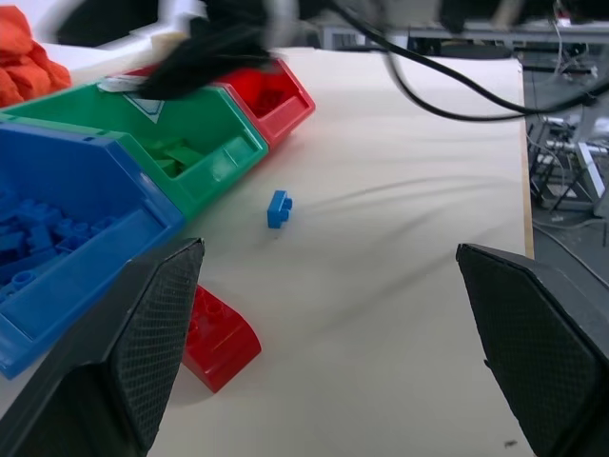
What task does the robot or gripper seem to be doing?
Sorting toy blocks by colour
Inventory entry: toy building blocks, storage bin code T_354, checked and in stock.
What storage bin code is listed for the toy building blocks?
The storage bin code listed is T_354.
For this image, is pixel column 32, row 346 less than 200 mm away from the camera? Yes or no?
Yes.
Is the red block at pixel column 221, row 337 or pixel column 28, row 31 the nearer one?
The red block at pixel column 221, row 337.
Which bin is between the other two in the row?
The green bin is between the blue bin and the red bin.
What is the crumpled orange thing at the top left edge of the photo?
A piece of orange cloth
